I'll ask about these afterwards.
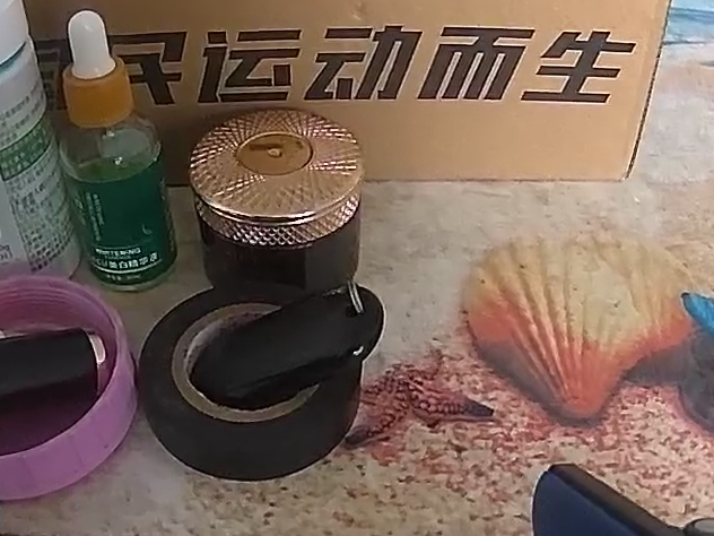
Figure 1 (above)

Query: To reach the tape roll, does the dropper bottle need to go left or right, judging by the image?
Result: Right
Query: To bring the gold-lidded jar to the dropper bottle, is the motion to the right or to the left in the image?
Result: Left
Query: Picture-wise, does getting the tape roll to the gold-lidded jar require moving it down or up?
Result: Up
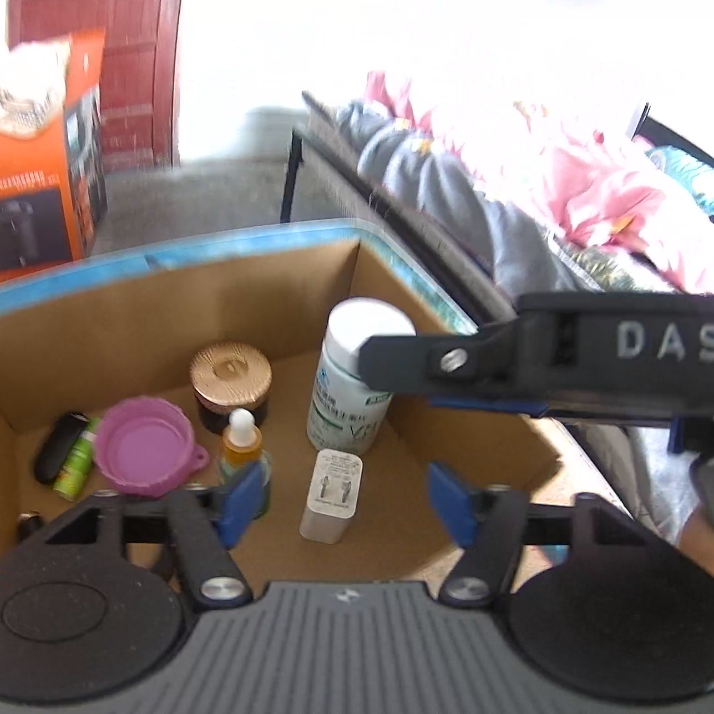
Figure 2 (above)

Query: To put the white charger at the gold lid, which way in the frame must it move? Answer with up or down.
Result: Up
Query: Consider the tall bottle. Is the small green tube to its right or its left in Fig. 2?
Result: Left
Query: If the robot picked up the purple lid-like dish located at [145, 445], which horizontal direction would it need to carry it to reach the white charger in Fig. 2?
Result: Right
